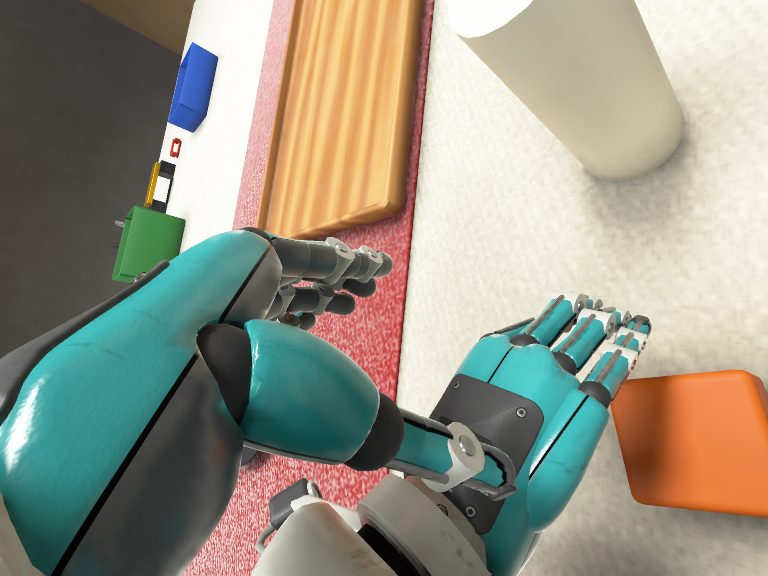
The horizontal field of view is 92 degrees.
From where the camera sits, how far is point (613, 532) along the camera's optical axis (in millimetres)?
197

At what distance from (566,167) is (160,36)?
487.8cm

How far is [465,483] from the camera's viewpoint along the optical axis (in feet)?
0.26

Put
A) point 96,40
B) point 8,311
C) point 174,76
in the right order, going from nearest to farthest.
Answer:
point 8,311 → point 96,40 → point 174,76

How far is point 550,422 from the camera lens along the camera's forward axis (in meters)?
0.11

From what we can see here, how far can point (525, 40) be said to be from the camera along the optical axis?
13.6 centimetres

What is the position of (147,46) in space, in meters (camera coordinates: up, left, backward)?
(3.832, 3.753, -5.885)

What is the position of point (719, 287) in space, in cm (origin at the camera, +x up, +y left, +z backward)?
(0.0, -16.6, -18.4)

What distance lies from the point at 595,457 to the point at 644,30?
0.21 m

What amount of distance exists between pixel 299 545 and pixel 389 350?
254mm

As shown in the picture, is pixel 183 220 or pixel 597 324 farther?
pixel 183 220

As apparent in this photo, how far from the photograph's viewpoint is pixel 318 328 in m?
0.44

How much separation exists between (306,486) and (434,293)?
19.8 centimetres

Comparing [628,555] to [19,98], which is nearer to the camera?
[628,555]

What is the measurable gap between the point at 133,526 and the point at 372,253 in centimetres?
9.8

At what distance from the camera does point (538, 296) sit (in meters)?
0.25

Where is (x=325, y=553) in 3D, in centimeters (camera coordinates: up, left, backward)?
(-6.3, 1.4, -8.8)

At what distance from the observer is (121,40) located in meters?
5.66

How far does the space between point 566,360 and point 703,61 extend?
0.21 m

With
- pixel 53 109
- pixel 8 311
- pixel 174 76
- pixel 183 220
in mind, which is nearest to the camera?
pixel 183 220

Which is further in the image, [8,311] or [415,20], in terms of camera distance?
[8,311]

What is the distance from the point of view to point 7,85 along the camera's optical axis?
4.79 m

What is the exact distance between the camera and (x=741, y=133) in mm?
189
